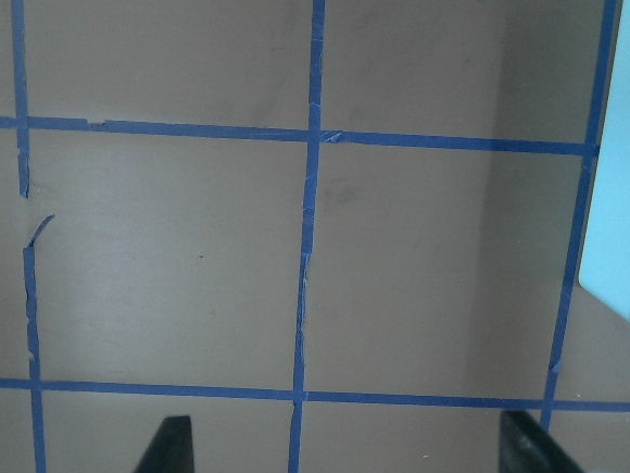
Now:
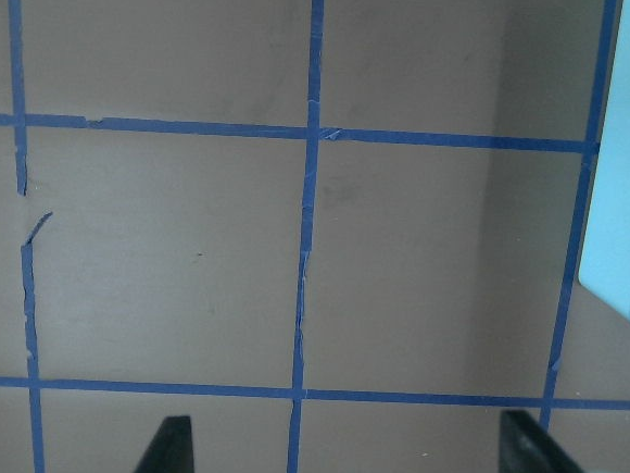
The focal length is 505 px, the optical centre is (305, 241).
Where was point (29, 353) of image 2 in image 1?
[31, 355]
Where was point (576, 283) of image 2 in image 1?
[576, 285]
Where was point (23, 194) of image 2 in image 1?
[25, 196]
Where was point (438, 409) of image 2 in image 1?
[438, 411]
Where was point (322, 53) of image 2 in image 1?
[322, 56]
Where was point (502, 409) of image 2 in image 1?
[502, 410]
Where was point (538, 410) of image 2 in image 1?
[538, 412]
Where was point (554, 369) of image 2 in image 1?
[554, 371]
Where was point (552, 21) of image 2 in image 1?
[552, 24]
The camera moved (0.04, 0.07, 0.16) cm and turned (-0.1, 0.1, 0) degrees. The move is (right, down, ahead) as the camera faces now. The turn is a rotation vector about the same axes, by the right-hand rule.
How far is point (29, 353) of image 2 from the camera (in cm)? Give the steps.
Match in image 1: (31, 355)
Lens distortion: small
Without the rotation = (31, 355) rotated by (0.1, -0.1, 0) degrees = (30, 354)
Disparity in x = 30 - 29 = 1 px, too small to triangulate
Estimated depth ≈ 46.5 cm
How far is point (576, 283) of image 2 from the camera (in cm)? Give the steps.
Match in image 1: (576, 285)
Lens distortion: small
Without the rotation = (576, 285) rotated by (0.1, -0.1, 0) degrees = (575, 284)
Disparity in x = 575 - 576 = -1 px, too small to triangulate
Estimated depth ≈ 45.6 cm
